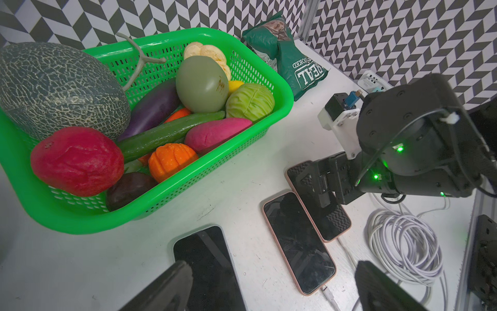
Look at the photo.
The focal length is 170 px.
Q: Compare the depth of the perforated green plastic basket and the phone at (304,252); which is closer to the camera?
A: the perforated green plastic basket
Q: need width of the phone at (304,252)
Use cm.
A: 7.0 cm
